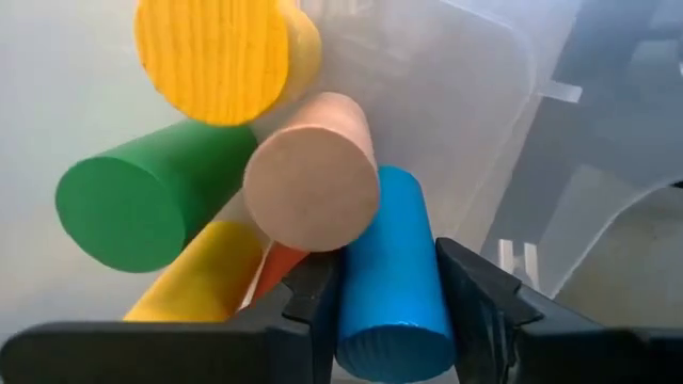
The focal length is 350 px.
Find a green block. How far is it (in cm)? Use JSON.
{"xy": [143, 193], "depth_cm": 7.6}
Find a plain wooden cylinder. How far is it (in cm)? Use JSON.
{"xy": [312, 185], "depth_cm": 7.6}
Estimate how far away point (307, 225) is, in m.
0.081
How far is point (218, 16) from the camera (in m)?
0.062
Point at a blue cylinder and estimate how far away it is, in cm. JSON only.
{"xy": [395, 346], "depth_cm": 7.6}
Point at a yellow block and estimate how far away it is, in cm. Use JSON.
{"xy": [197, 291], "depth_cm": 10.5}
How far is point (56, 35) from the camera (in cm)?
12.4
